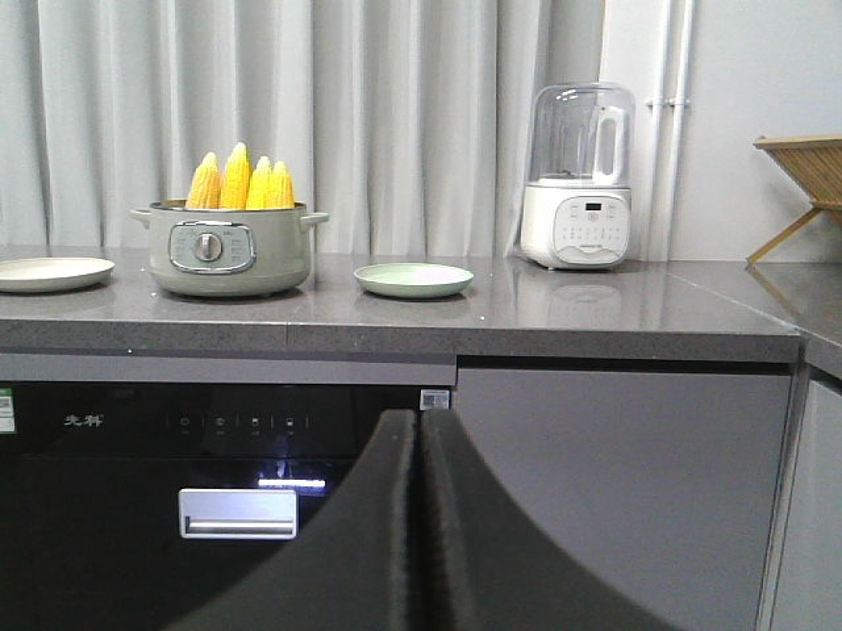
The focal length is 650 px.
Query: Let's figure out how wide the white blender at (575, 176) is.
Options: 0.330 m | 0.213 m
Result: 0.213 m
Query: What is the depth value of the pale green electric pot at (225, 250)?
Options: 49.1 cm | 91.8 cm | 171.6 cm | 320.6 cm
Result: 91.8 cm
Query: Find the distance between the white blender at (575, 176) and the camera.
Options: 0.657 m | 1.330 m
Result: 1.330 m
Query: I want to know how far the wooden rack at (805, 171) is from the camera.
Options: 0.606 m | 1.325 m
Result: 1.325 m
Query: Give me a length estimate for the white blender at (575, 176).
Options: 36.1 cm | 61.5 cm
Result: 36.1 cm
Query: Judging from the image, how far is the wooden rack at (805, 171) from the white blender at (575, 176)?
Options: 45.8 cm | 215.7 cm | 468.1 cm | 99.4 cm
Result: 45.8 cm
